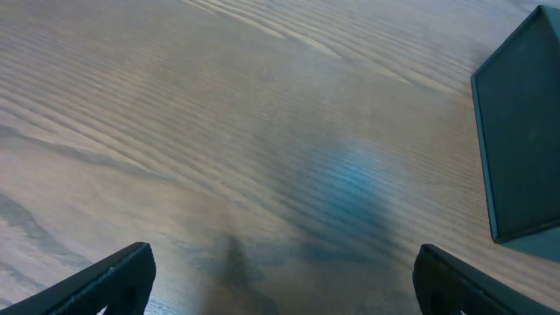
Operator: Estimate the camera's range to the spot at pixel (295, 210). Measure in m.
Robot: 0.197 m or so.
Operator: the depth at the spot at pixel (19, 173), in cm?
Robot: Maybe 18.3 cm.
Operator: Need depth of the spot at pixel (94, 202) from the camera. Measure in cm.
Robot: Somewhere near 18.0 cm.
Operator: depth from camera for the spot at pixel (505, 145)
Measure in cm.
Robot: The spot at pixel (505, 145) sits about 22.0 cm away.
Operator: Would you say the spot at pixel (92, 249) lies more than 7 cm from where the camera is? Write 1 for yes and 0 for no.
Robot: 1
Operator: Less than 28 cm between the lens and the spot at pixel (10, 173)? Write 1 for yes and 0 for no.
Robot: 1
